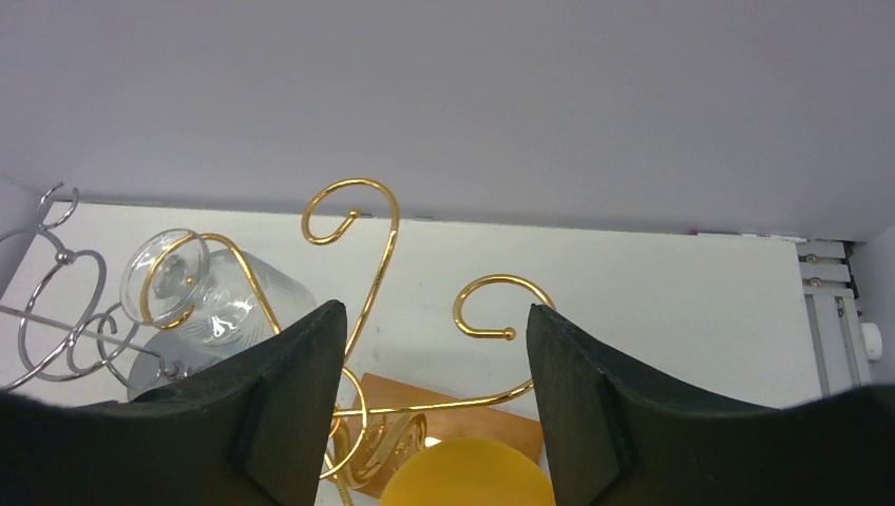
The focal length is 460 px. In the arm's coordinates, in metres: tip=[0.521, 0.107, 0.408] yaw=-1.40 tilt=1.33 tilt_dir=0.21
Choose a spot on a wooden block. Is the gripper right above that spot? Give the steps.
Wooden block: at (474, 422)
Spot straight below the gripper: (503, 425)
Gap right in the picture: about -0.032 m
Gap up in the picture: about 0.003 m
Picture right, in the arm's axes = (cos(yaw), sin(yaw)) = (cos(-1.40), sin(-1.40)) = (0.170, -0.985)
Picture up, in the arm's axes = (-sin(yaw), cos(yaw)) = (0.985, 0.170)
Move = gap right * picture right + gap up * picture up = -0.032 * (0.170, -0.985) + 0.003 * (0.985, 0.170) = (-0.002, 0.032) m
Goal = tip + move = (0.521, 0.107) + (-0.002, 0.032) = (0.519, 0.139) m
Distance to move = sqrt((-0.002)^2 + 0.032^2) = 0.032 m
Lined up (within 0.02 m)? 0.032 >= 0.02, so no
